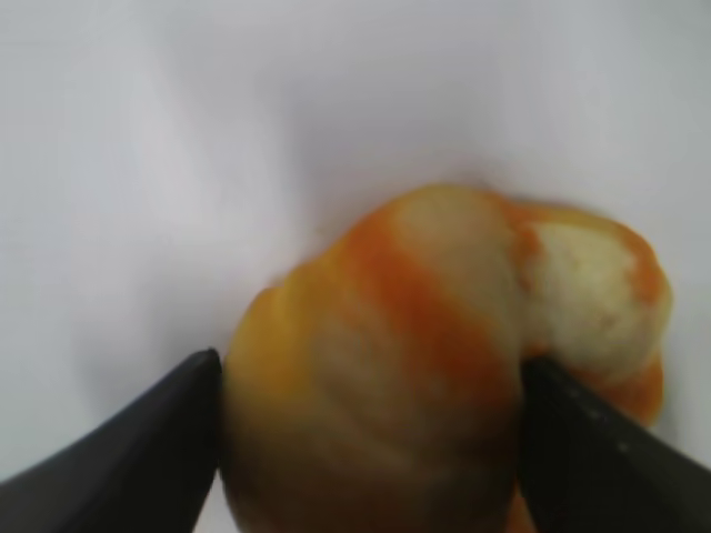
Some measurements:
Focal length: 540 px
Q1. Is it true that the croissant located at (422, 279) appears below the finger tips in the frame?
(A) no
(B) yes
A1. A

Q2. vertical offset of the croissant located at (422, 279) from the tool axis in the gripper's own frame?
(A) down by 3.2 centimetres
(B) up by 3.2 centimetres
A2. B

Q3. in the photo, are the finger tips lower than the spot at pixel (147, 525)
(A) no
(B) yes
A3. A

